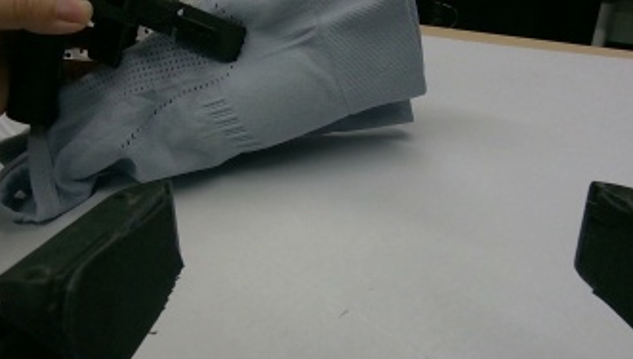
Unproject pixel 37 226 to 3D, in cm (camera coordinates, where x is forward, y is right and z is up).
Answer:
(27.9, -18.2, -3.0)

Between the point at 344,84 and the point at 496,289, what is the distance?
0.150m

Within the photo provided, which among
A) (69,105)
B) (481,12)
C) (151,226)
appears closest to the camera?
(151,226)

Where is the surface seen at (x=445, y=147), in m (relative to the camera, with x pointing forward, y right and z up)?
(0.295, 0.094, 0.023)

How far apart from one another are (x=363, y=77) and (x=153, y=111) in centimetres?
13.8

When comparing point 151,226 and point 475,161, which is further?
point 475,161

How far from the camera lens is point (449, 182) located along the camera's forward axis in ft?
0.861

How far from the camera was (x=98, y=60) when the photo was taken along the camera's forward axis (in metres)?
0.262

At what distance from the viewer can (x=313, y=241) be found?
235mm

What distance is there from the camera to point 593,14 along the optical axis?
53.83 inches

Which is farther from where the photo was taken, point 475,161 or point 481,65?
point 481,65

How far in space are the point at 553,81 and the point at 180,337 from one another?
1.184 feet

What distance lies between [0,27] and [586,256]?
280 millimetres

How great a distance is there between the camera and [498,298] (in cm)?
18.9

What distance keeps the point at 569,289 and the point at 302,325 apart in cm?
12.5

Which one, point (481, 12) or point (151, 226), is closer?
point (151, 226)

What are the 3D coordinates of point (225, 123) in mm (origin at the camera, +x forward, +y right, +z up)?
(269, -58, 36)

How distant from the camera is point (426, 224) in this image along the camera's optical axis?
0.235 m

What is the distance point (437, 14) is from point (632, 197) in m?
2.026

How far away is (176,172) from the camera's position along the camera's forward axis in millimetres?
285

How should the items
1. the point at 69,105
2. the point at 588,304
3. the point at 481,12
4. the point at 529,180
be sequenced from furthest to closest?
the point at 481,12, the point at 69,105, the point at 529,180, the point at 588,304

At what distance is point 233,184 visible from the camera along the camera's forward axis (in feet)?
0.953

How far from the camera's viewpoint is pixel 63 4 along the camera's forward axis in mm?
222
